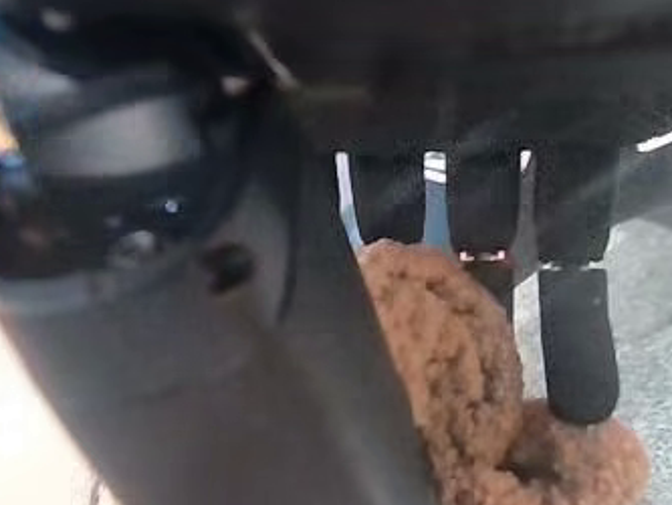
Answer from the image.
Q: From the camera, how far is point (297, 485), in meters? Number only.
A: 0.066
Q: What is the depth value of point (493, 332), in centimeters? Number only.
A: 11.0
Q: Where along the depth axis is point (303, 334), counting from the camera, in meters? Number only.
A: 0.060
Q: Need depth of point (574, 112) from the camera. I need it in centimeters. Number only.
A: 6.5
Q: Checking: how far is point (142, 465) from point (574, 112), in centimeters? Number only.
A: 5.8
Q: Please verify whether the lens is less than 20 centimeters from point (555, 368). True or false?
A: true
